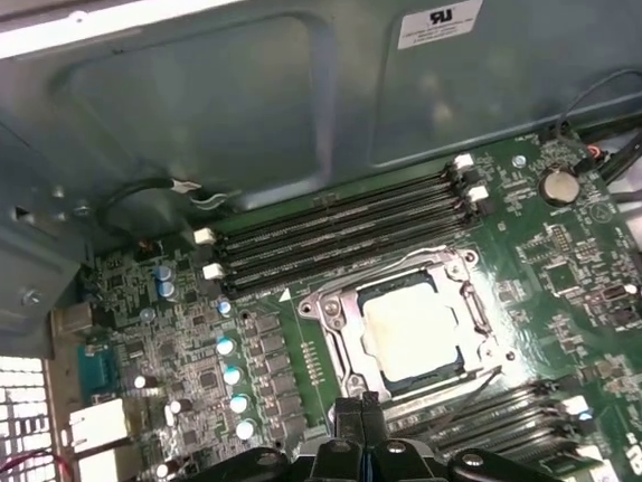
Seen from the camera, the cpu seen at <412, 330> lies at a depth of 22.4 centimeters.
The camera sees pixel <479, 116> at a depth of 23.4 centimeters.
Of pixel <130, 227> and pixel <52, 101>, the one with the larger depth is pixel <130, 227>.
The distance from the camera to pixel <551, 36> is 18.5 centimeters.
Pixel <409, 342> has a depth from the camera of 22.3 centimeters.
The vector from pixel <480, 86> to the cpu seen at <412, 330> has a length of 12.3 centimeters.
Pixel <5, 479> lies at roughly 15.7 centimeters from the camera.
